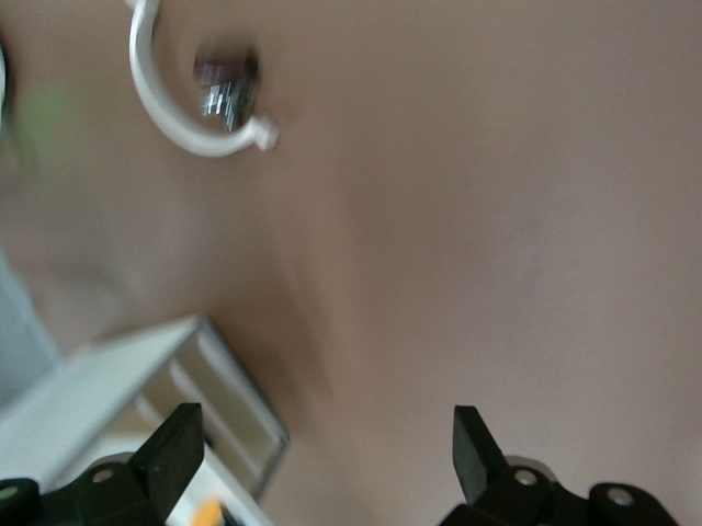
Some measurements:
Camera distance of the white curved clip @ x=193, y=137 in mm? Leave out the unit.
474
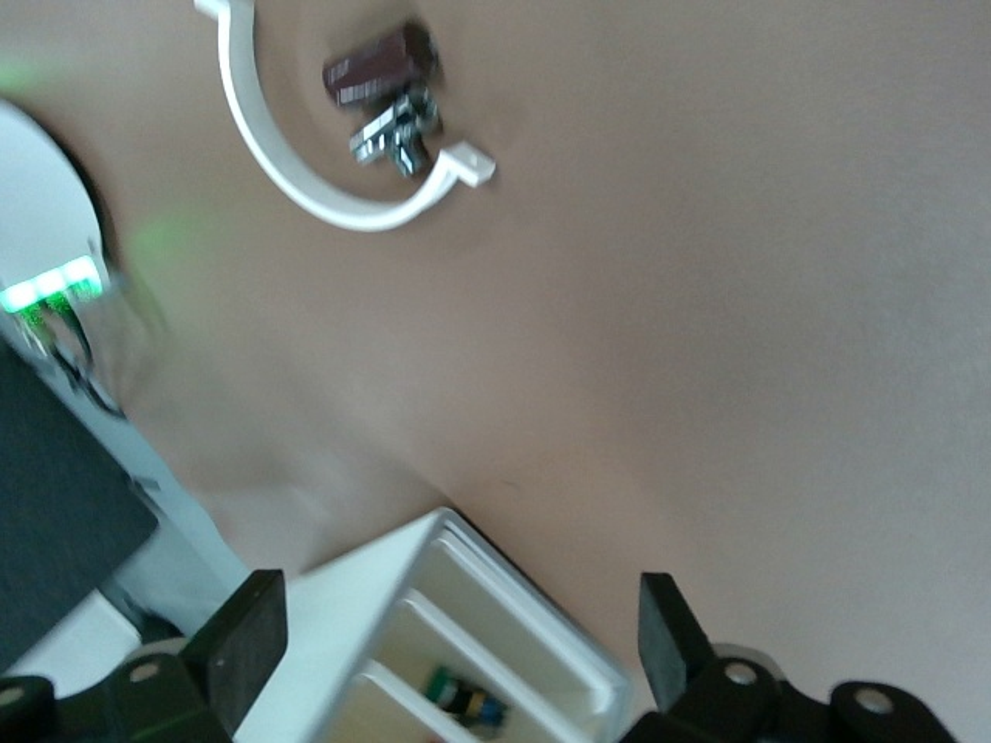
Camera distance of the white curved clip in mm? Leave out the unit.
396
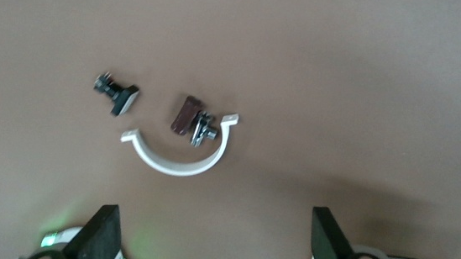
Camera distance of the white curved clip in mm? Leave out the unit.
565
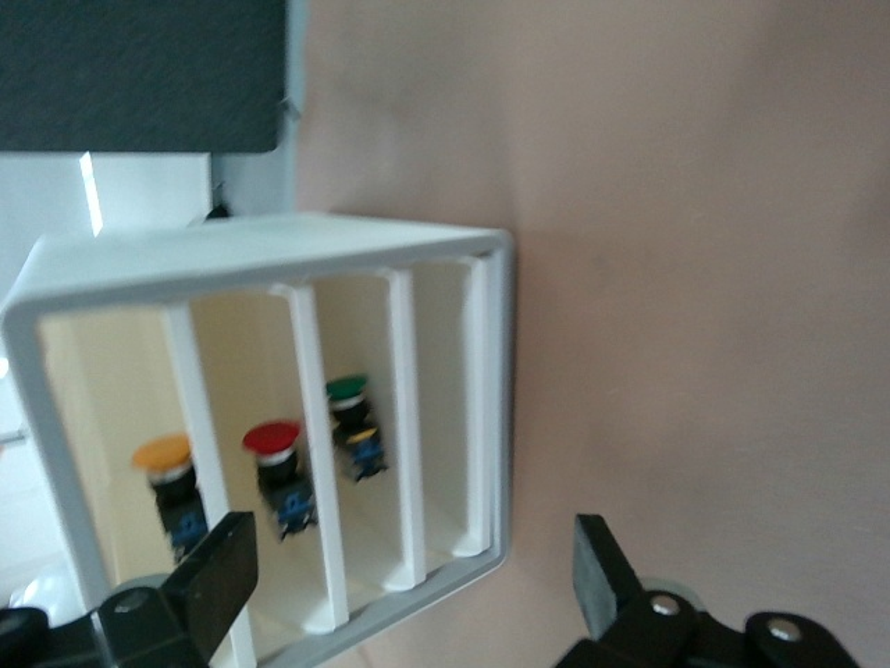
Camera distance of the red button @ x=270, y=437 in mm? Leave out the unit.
372
